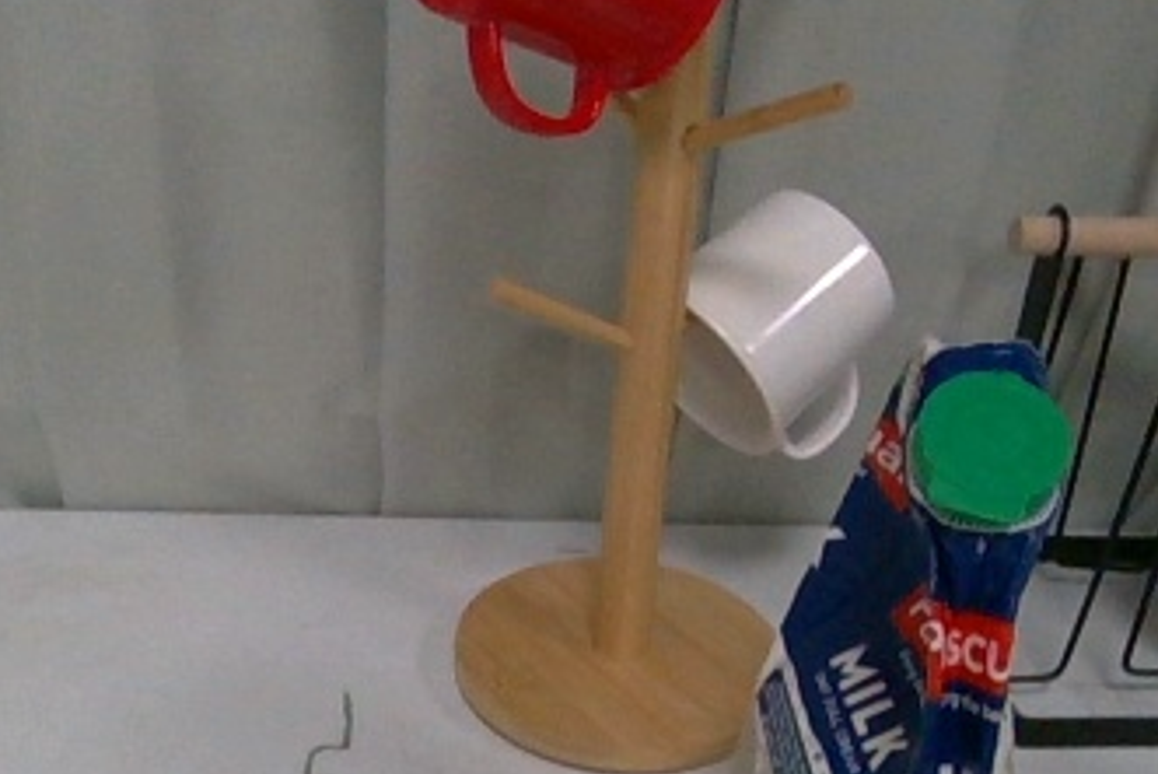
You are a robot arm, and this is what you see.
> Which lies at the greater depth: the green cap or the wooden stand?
The wooden stand.
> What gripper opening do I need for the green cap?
3.0 centimeters.
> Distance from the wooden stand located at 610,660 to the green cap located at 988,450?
26.1 centimeters.
